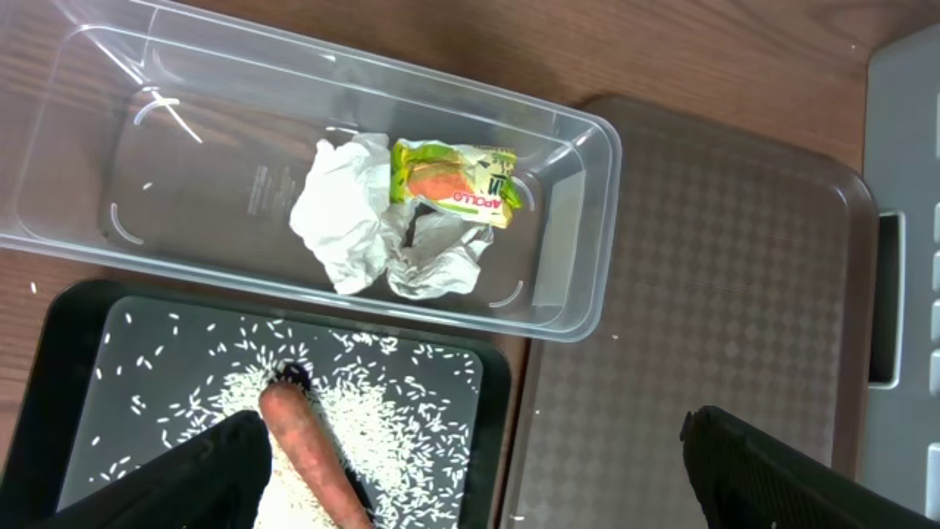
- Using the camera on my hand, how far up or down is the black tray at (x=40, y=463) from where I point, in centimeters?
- The black tray at (x=40, y=463) is 15.5 cm down.
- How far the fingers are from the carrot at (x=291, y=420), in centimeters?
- roughly 23.4 cm
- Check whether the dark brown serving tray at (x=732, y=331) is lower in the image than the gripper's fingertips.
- No.
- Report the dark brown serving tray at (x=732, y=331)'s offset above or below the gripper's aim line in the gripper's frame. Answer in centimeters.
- It's 15.0 cm down.
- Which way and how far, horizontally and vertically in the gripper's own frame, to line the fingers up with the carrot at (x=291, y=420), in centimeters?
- It's 11.1 cm left and 14.2 cm down.
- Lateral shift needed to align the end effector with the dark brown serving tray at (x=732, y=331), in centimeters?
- Looks like 21.4 cm right.
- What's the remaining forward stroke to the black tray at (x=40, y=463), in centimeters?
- Around 12.7 cm forward.
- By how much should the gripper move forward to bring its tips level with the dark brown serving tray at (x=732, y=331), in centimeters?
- 25.9 cm in the pointing direction.
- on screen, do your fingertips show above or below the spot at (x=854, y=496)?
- In the frame, the fingertips are above the spot at (x=854, y=496).
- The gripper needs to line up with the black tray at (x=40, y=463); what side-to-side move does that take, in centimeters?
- From here, 25.4 cm left.
